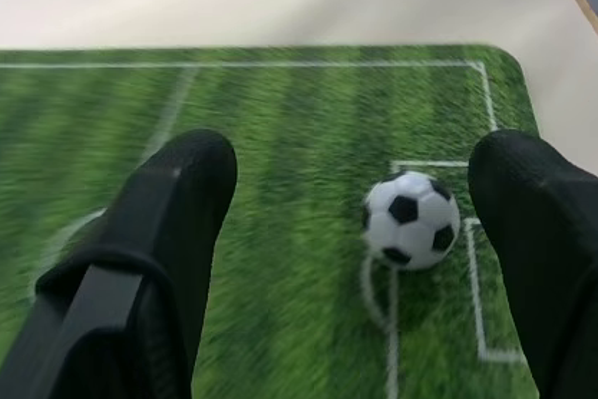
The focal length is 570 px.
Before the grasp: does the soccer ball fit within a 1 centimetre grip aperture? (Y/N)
N
